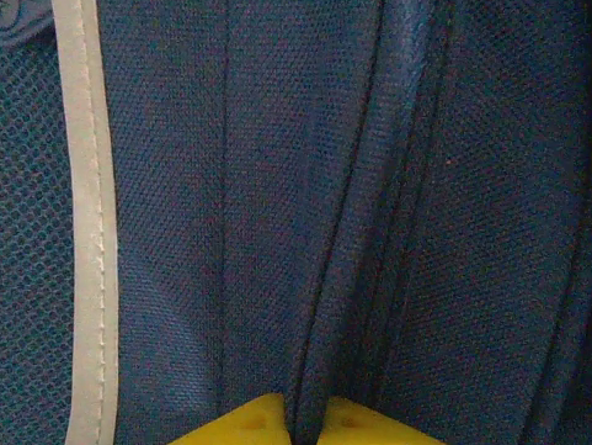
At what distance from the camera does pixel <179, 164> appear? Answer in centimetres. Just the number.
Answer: 8.9
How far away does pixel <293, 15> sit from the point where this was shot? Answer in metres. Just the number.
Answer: 0.079
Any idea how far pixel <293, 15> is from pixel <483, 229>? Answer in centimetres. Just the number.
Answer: 4.9
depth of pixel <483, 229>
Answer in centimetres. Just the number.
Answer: 8.6
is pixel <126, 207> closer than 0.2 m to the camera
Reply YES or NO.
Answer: YES
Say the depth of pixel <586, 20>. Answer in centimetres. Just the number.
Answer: 8.1
